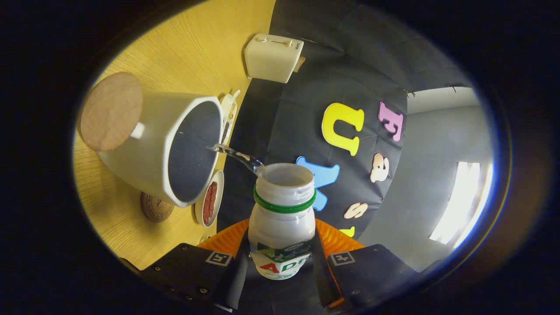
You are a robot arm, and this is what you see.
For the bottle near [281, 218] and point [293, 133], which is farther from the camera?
Point [293, 133]

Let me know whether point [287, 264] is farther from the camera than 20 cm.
No

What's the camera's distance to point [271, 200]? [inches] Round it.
3 in

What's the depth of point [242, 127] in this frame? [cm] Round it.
72 cm

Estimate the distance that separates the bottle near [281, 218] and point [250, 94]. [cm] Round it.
81 cm

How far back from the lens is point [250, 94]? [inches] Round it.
28 in

